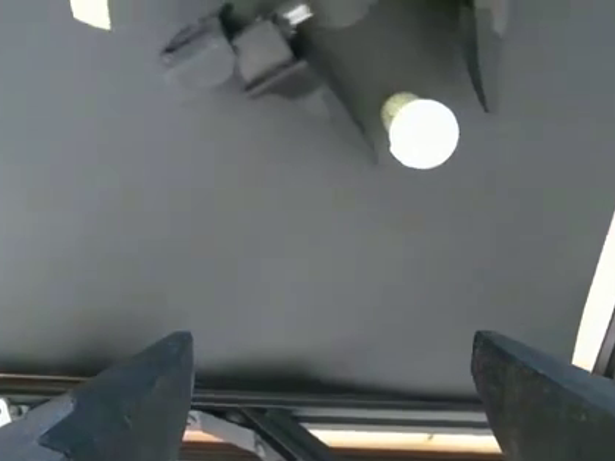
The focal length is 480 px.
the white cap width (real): 27 mm
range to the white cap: 188 mm
